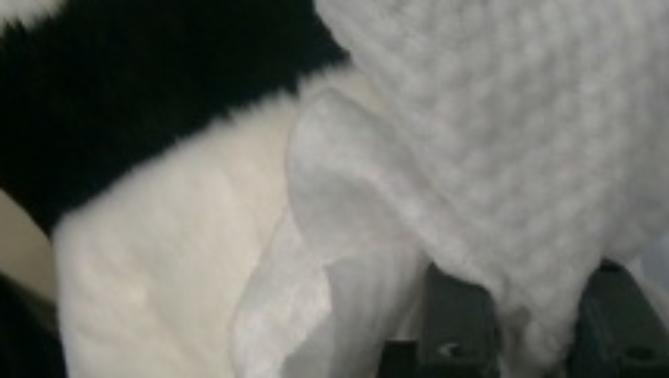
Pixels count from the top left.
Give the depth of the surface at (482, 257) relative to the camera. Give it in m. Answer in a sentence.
I'd estimate 0.089 metres.
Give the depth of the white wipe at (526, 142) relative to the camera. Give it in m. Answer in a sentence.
I'd estimate 0.085 metres.
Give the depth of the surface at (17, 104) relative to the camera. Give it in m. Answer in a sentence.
I'd estimate 0.144 metres.
